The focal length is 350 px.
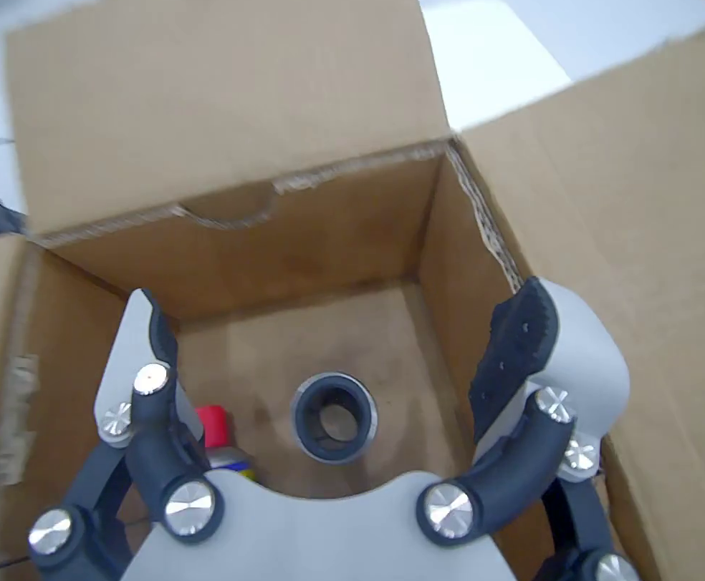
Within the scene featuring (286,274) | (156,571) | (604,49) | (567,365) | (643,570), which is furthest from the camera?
(604,49)

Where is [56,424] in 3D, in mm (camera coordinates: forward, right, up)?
(157, -146, -67)

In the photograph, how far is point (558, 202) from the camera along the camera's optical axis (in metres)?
0.13

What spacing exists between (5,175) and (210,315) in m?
1.59

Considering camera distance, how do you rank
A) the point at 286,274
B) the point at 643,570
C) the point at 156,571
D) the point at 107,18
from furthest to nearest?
the point at 286,274
the point at 107,18
the point at 643,570
the point at 156,571

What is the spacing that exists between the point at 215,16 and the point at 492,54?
37.8cm

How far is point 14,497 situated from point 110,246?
0.408ft

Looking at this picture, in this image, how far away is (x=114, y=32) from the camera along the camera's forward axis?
6.35 inches

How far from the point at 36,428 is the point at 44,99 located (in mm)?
170

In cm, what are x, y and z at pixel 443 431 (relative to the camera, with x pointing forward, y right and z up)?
(25.9, 6.6, -10.6)

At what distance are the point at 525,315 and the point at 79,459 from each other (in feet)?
0.71

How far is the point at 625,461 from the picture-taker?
10.6cm

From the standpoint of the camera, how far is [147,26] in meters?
0.16

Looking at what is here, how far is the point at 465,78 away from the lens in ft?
1.30

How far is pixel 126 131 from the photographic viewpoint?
16.4 centimetres

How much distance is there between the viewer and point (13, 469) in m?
0.13

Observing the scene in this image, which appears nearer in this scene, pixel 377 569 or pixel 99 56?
pixel 377 569

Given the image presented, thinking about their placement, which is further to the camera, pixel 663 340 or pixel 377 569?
pixel 663 340

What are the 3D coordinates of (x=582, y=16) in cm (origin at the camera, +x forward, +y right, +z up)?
(149.4, 108.0, 127.9)

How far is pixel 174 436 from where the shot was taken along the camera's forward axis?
72 mm

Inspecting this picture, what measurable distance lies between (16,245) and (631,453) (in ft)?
0.91

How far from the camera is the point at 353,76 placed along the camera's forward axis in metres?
0.17

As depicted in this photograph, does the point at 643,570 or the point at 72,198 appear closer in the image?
the point at 643,570
